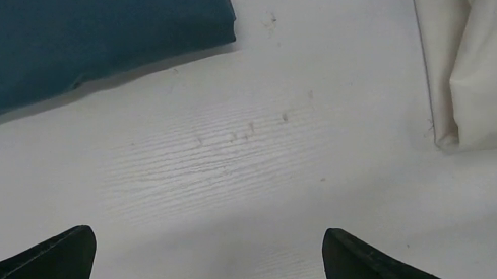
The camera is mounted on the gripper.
| the cloth near (x=15, y=21) forward separation from fingertips along the gripper's pointing direction | 20.3 cm |
| the cloth near (x=15, y=21) left/right from fingers | 15.1 cm to the left |
